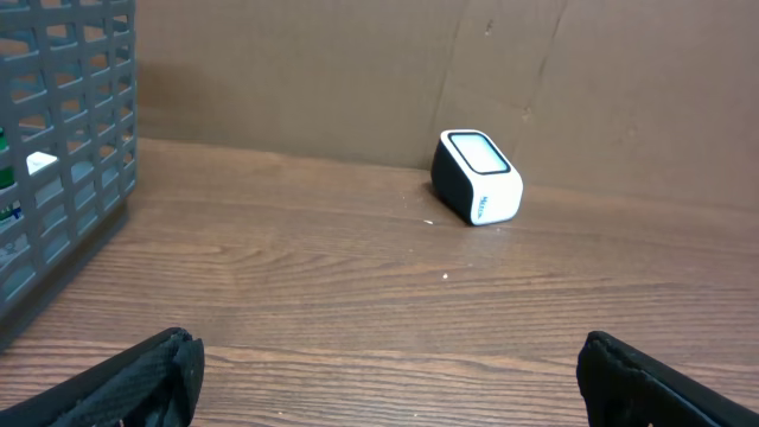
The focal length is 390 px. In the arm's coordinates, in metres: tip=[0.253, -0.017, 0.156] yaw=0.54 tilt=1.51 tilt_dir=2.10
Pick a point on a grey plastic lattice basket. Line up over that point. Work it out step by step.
Grey plastic lattice basket: at (67, 37)
Going straight down, the gripper lands: below the picture
Error right in the picture ≈ -0.205 m
Error up in the picture ≈ 0.200 m
Picture right, in the arm's axes = (cos(yaw), sin(yaw)) = (cos(0.54), sin(0.54)) = (0.858, 0.514)
Picture up, in the arm's axes = (-sin(yaw), cos(yaw)) = (-0.514, 0.858)
Move = error right × picture right + error up × picture up = -0.205 × (0.858, 0.514) + 0.200 × (-0.514, 0.858) = (-0.279, 0.066) m
New position = tip + move = (0.253, -0.017) + (-0.279, 0.066) = (-0.026, 0.049) m
Distance to move = √((-0.279)² + 0.066²) = 0.287 m
Already lined up (within 0.02 m)? 0.287 ≥ 0.02, so no
